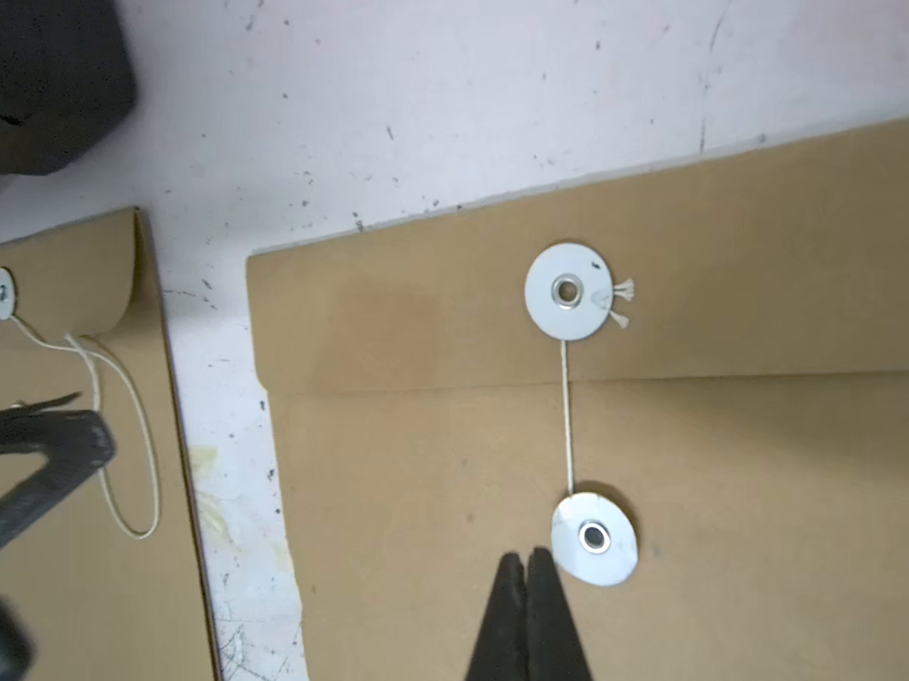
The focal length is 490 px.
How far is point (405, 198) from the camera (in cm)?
15.2
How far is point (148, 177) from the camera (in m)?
0.199
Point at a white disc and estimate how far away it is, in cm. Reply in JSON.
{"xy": [591, 529], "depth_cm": 13.4}
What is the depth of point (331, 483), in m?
0.172
